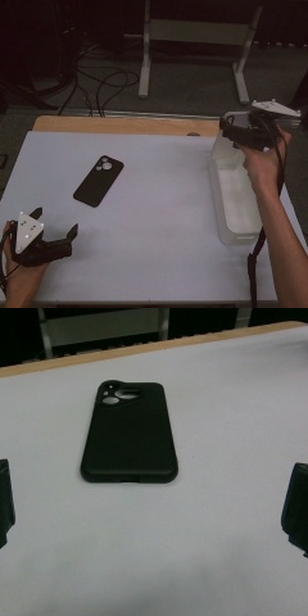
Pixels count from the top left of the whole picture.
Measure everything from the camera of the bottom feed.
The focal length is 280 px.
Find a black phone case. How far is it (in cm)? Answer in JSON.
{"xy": [130, 433], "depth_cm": 25.5}
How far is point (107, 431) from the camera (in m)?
0.26
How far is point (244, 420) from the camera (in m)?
0.28
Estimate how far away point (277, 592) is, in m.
0.15
